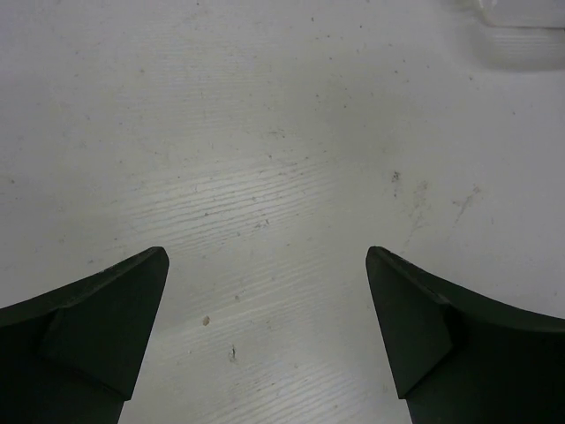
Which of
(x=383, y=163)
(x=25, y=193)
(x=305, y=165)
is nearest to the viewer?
(x=25, y=193)

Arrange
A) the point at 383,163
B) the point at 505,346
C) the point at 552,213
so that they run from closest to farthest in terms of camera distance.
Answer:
the point at 505,346, the point at 383,163, the point at 552,213

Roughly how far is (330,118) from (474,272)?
0.192m

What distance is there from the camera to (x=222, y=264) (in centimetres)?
23.2

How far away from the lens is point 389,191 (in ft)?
0.975

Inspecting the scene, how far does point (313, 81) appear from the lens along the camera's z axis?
0.293m

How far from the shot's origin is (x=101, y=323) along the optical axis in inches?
3.83

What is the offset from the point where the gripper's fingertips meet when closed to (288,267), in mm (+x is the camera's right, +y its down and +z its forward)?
(14, 20, 99)

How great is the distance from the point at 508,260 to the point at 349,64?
0.799ft

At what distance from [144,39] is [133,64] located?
2.2cm

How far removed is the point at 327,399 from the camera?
238mm

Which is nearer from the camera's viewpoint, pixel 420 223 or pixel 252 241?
pixel 252 241

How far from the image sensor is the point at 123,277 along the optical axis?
111mm

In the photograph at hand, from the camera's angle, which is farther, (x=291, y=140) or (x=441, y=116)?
(x=441, y=116)

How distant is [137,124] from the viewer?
231 millimetres

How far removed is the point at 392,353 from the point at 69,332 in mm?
100

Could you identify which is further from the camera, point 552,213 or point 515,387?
point 552,213

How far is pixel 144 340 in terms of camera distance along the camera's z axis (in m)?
0.128

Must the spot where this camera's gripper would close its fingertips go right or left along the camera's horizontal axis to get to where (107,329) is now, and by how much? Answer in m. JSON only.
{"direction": "left", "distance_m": 0.045}

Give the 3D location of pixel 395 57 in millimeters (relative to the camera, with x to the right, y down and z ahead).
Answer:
(117, -156, 335)

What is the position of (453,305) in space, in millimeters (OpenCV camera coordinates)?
(43, 21, 82)

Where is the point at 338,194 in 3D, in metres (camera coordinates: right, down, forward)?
(0.050, -0.018, 0.277)

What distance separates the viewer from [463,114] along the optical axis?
1.163ft

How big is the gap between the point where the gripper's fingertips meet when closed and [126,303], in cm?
5.9

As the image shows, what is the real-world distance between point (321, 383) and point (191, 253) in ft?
0.420

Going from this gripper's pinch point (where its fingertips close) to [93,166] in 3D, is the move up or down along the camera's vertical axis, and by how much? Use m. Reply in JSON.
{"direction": "up", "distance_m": 0.048}

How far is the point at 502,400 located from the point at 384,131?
0.901 ft
